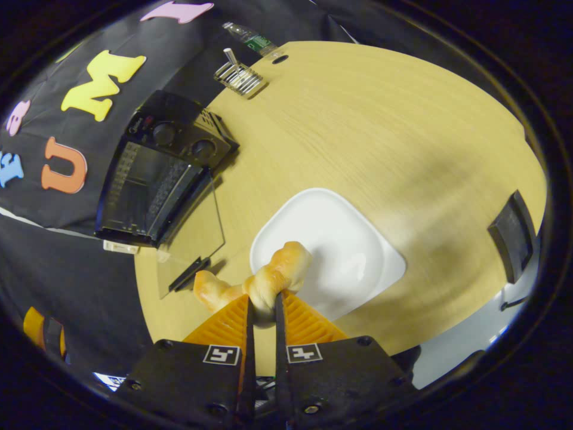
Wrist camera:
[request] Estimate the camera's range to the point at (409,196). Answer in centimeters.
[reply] About 15 cm
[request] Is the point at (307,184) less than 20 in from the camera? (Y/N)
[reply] Y
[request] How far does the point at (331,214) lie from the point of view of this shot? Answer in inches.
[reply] About 8 in
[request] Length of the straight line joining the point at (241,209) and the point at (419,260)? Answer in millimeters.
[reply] About 239 mm
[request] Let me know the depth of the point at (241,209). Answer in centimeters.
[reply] About 28 cm
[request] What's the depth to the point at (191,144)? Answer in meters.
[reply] About 0.25 m
